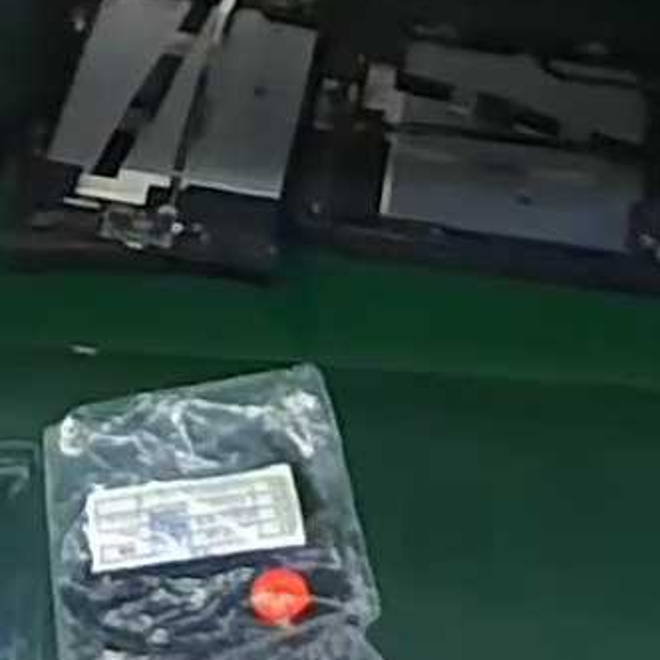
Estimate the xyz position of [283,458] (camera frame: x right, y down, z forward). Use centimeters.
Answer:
(-2.3, 6.2, 60.2)

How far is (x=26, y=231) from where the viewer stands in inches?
25.39

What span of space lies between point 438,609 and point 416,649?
2.1cm

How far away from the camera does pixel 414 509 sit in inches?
23.00

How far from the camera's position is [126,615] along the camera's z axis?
554 millimetres

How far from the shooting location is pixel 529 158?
2.297 feet

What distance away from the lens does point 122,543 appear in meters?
0.56

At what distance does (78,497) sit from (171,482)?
47 mm

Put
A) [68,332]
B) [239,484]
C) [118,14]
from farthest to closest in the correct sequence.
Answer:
[118,14] > [68,332] > [239,484]

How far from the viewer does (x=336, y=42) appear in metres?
0.71

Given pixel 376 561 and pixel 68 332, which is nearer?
pixel 376 561

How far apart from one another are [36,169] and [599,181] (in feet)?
1.00

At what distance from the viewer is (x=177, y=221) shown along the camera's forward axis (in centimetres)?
65.8

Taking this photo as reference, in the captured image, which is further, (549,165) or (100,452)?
(549,165)

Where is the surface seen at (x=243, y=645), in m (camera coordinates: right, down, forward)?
(-0.039, 0.140, 0.549)

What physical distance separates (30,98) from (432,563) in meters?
0.35

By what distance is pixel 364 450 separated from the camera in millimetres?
596

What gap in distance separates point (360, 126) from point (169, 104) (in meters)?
0.11

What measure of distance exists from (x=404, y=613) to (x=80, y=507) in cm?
15.8

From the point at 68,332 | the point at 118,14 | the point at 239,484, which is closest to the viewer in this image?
the point at 239,484

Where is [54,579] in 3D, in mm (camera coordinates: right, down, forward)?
(-128, 116, 565)

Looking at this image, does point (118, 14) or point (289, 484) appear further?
point (118, 14)

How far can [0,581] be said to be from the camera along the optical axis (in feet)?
1.86
